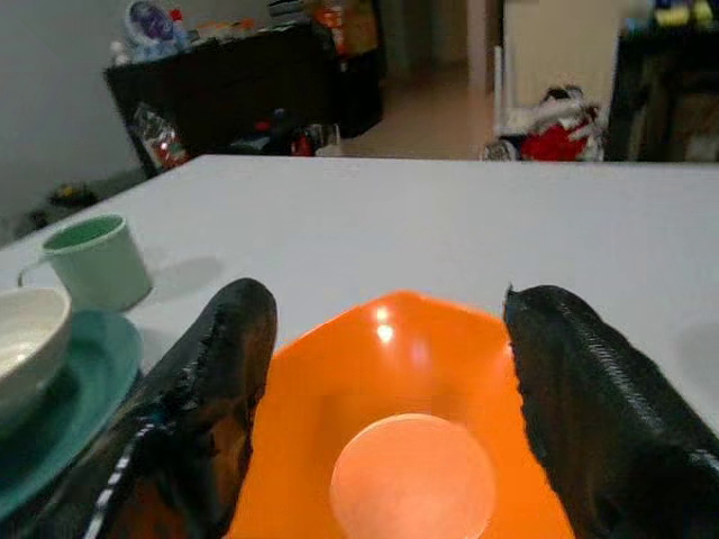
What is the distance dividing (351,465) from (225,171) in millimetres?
695

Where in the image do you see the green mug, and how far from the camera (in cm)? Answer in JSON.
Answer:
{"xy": [96, 262], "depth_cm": 44.2}

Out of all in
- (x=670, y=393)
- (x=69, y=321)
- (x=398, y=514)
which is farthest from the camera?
(x=69, y=321)

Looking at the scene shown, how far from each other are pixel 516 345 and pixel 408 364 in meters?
0.212

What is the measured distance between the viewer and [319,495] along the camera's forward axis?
257mm

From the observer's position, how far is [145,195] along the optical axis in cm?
81.6

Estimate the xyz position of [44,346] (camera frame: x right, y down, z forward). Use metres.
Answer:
(-0.208, 0.053, 0.300)

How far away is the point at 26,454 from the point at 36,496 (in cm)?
5.5

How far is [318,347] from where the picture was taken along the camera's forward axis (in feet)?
0.965

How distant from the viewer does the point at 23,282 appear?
0.571 meters

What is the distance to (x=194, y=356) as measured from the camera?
6.6 centimetres

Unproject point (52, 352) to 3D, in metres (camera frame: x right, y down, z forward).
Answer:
(-0.209, 0.059, 0.310)

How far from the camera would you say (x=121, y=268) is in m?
0.459

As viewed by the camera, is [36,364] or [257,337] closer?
[257,337]

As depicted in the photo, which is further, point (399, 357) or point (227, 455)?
point (399, 357)

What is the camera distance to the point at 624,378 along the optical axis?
0.064 m

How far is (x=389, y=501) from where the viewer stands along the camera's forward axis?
0.251 m

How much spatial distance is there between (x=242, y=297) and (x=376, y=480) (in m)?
0.213
